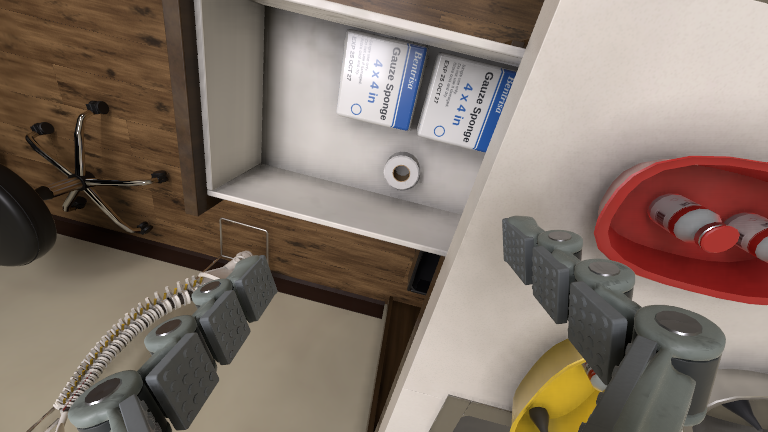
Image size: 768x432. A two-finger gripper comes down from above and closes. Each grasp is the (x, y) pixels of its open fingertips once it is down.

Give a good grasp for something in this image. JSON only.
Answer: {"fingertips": [[655, 241], [713, 192]]}

